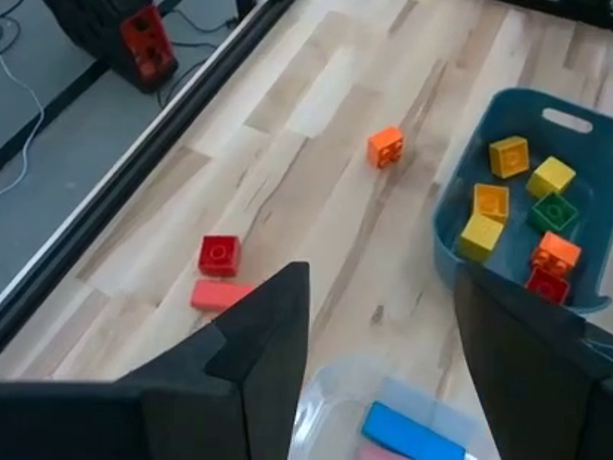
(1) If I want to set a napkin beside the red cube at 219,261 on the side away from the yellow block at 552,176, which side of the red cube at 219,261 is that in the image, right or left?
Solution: left
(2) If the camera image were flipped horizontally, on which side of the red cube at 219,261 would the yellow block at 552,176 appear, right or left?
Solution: left
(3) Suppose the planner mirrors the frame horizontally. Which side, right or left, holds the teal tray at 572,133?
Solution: left
